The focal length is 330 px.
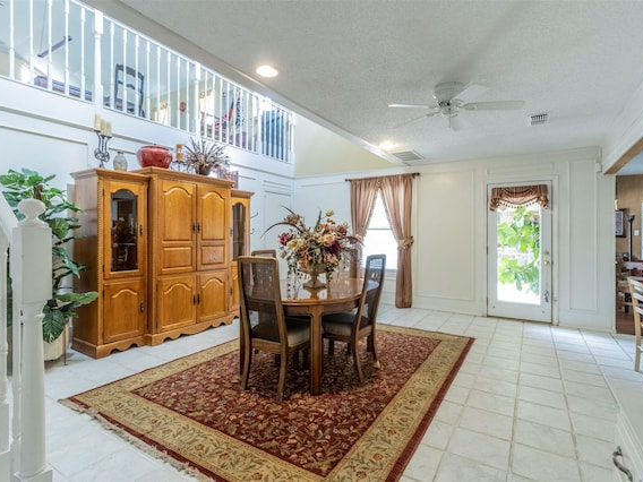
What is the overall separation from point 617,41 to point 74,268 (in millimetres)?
4494

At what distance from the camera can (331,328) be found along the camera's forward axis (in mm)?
2934

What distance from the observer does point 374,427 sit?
2.15 m

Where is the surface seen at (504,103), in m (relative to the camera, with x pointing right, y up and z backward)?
(1.38, 1.04, -2.56)

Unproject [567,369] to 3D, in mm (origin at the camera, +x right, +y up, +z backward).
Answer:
(2327, -1214, -3205)

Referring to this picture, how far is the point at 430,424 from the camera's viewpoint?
87.3 inches

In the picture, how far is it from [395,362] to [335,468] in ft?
5.33

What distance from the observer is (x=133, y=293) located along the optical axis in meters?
3.53

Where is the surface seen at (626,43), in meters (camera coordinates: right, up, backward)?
(1.93, 1.25, -2.16)

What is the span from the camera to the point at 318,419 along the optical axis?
223 centimetres

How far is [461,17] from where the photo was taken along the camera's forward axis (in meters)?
1.90

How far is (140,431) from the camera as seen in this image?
206 cm

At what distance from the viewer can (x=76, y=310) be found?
11.4 feet

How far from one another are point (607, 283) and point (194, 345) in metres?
5.33

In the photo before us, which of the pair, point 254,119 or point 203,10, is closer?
point 203,10

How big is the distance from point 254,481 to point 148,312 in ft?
8.46

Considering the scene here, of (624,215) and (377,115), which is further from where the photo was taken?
(624,215)

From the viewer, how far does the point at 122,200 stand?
11.4ft

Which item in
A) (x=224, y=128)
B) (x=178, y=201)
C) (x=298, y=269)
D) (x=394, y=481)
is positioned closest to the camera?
(x=394, y=481)

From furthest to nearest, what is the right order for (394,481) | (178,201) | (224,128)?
1. (224,128)
2. (178,201)
3. (394,481)

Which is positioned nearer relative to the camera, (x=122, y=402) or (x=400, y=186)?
(x=122, y=402)

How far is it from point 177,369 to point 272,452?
1534 millimetres

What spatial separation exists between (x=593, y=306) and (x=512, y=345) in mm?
1688
